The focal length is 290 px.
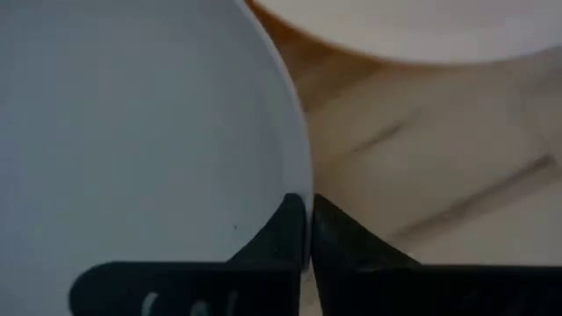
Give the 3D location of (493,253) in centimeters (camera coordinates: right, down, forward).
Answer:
(8.0, 3.5, 10.6)

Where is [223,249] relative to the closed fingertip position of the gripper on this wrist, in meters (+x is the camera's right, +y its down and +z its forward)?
(-0.034, 0.016, 0.004)

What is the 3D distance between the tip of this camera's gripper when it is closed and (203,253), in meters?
0.046

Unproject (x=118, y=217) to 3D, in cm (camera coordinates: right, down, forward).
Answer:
(-6.7, 2.3, 11.6)

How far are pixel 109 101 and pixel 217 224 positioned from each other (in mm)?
62

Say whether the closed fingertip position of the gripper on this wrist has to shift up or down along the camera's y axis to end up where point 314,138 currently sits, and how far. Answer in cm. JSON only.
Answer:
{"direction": "up", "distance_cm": 2.7}

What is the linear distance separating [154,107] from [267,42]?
0.160 feet

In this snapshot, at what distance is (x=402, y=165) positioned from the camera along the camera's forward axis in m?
0.100

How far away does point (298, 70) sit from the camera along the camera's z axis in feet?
0.309

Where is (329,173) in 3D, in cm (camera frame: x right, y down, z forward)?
(1.7, 0.4, 10.1)

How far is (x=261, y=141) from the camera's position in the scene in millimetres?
104

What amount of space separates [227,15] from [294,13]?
0.022 m

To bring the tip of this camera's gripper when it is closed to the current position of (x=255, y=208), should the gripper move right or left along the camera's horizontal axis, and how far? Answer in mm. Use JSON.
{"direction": "left", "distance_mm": 21}

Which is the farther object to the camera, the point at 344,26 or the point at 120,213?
the point at 120,213

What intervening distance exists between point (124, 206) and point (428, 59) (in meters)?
0.125

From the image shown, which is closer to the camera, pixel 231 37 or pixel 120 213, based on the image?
pixel 231 37

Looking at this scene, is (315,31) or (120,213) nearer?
(315,31)

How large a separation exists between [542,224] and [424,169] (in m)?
0.049

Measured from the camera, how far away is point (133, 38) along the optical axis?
0.325 ft

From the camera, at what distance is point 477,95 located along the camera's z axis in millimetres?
94

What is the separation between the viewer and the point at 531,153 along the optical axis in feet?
0.319

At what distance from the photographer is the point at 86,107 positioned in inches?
4.19

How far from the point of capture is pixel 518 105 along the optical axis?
0.308ft

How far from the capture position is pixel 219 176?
11.0 cm

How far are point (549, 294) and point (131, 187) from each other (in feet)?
0.401
